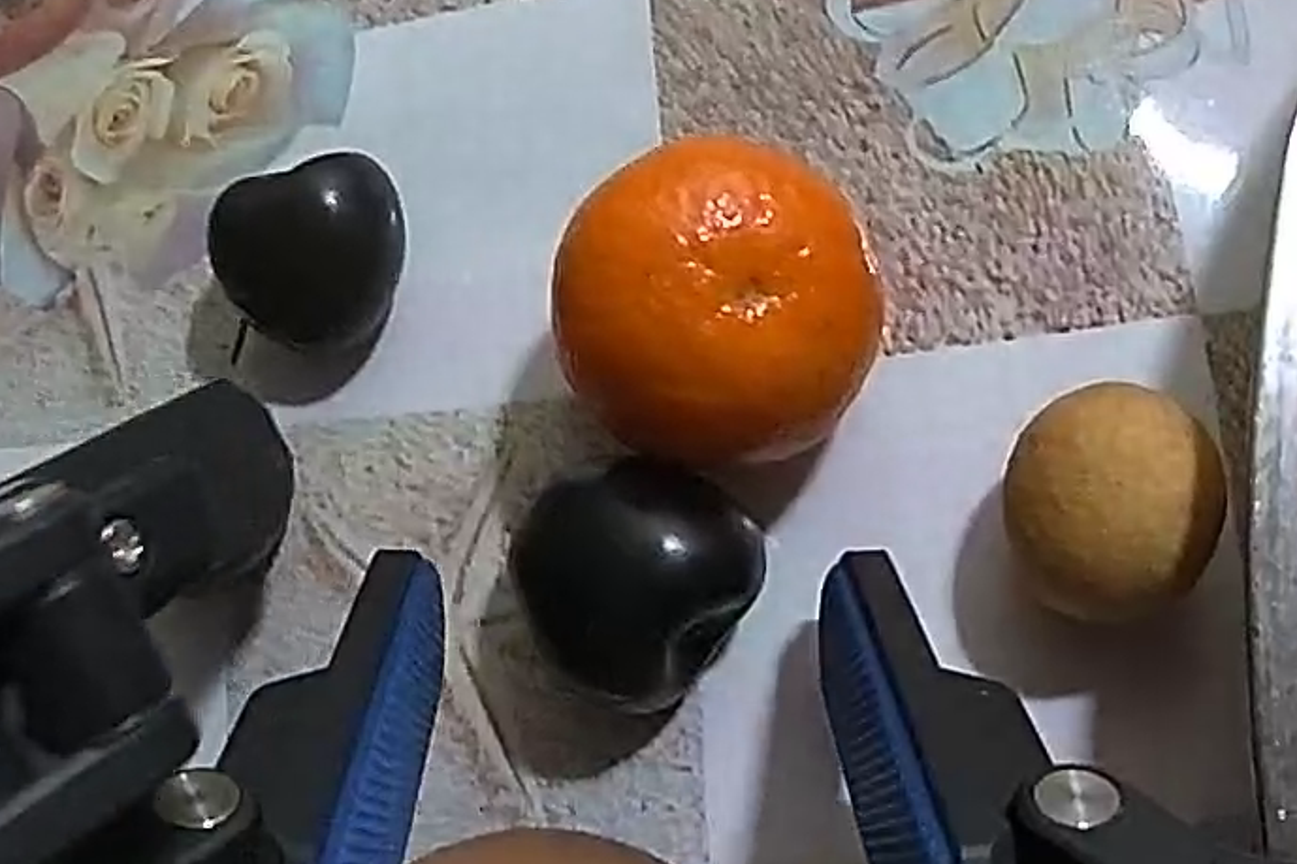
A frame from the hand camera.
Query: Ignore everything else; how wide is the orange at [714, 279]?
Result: 4 cm.
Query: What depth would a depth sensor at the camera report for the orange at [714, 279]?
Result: 12 cm.
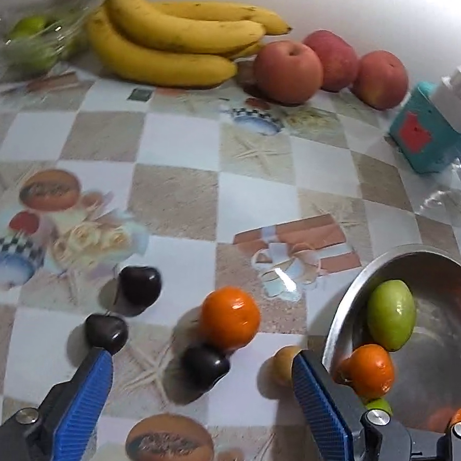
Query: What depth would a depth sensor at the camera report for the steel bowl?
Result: 22 cm.
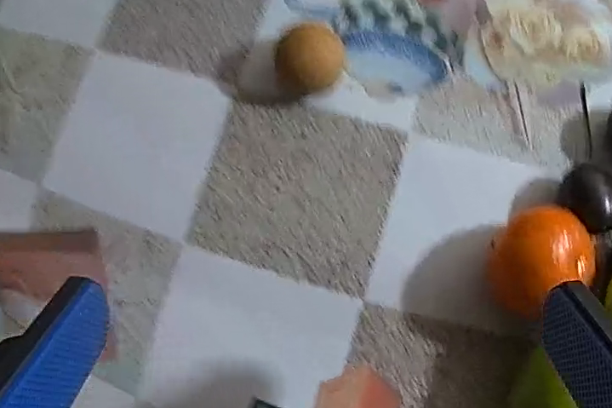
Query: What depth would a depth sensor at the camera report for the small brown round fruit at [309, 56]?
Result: 18 cm.
